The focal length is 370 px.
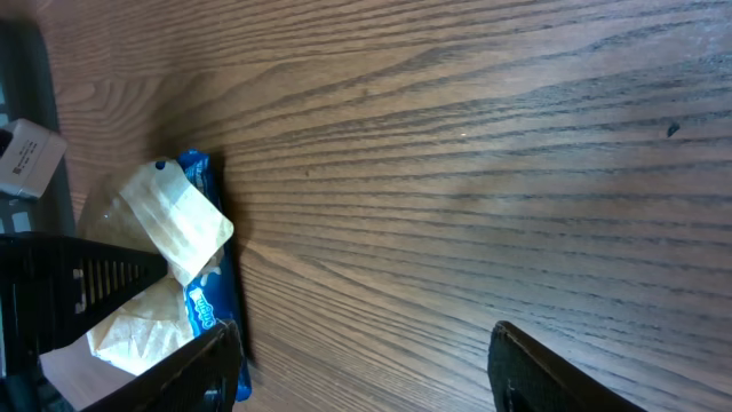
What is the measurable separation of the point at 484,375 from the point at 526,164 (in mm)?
108

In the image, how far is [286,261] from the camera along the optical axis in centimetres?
25.3

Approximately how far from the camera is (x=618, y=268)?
14.3cm

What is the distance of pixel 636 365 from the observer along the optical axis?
5.75 inches

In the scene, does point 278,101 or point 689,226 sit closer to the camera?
point 689,226

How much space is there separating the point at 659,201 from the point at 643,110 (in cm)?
3.3

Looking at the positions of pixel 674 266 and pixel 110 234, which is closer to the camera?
pixel 674 266

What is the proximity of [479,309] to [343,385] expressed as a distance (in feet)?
0.386

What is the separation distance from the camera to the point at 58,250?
20.1cm

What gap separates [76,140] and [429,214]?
1.424ft

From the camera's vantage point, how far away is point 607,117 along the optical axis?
0.135 m

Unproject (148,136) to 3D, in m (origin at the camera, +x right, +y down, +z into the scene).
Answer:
(-0.188, -0.059, 0.323)

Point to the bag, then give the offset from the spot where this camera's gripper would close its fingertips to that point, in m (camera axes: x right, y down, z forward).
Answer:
(172, 246), offset (-0.133, -0.005, 0.163)

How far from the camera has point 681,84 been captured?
4.81 inches

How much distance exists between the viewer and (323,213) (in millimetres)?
224

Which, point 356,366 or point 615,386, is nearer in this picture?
point 615,386

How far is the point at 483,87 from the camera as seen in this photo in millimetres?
158

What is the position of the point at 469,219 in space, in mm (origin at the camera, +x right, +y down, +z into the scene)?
(50, 7, 173)
